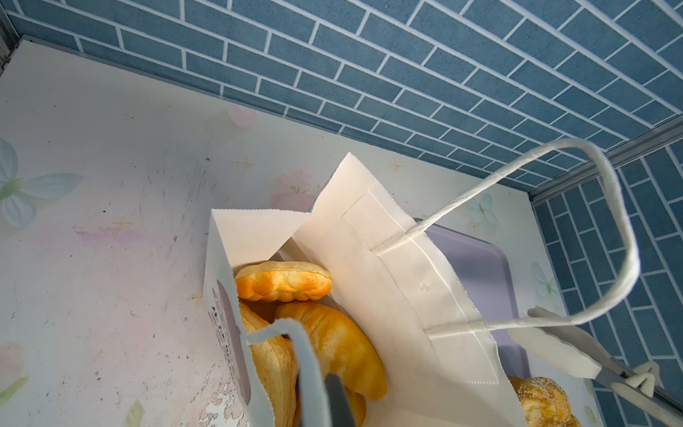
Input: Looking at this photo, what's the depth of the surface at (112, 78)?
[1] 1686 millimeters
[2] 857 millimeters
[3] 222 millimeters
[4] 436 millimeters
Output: [4] 436 millimeters
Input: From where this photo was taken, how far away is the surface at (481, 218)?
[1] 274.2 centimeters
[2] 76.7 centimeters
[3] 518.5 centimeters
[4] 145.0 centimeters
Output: [2] 76.7 centimeters
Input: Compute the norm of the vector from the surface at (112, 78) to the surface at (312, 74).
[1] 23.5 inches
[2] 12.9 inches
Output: [2] 12.9 inches
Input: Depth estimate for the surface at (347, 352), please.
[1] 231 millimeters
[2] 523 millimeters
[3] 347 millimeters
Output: [1] 231 millimeters
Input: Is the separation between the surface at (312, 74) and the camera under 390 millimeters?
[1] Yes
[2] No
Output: [2] No
